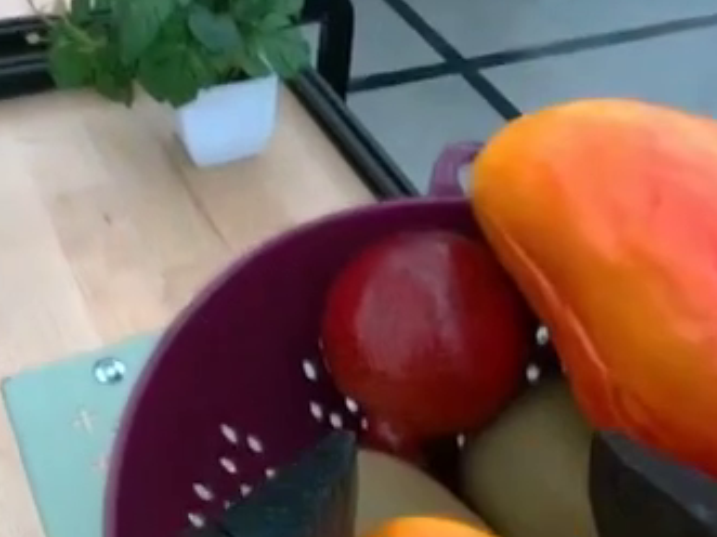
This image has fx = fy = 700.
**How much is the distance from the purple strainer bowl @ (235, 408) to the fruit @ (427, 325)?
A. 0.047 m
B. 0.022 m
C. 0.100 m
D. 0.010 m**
A.

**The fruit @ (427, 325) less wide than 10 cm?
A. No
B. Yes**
B.

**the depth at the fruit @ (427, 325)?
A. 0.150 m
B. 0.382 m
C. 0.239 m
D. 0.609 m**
A.

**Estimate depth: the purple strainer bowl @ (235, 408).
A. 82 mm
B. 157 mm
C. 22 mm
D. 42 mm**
B.

